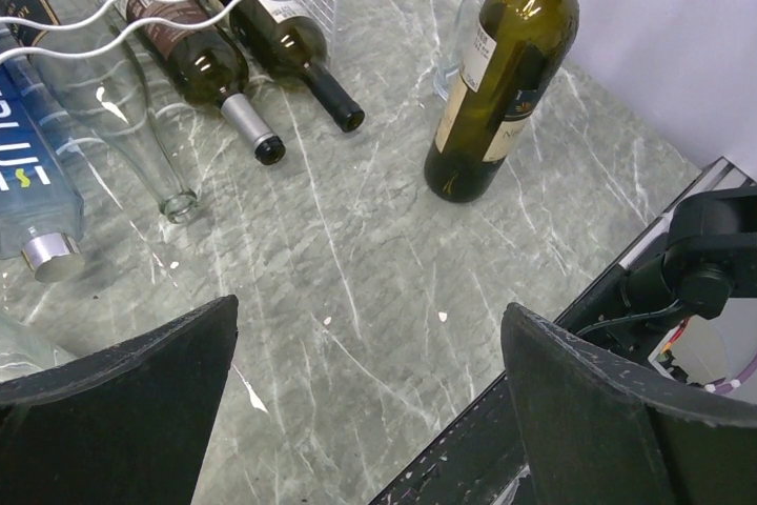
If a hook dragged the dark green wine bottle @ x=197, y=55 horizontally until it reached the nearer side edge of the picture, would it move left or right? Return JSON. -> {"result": "left"}
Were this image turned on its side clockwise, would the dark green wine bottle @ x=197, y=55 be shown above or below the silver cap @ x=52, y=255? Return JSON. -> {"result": "below"}
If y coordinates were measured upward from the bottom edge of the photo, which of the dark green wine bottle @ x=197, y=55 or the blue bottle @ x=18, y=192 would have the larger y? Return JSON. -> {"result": "the dark green wine bottle"}
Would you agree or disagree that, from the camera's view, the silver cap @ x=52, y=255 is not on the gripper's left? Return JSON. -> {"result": "disagree"}
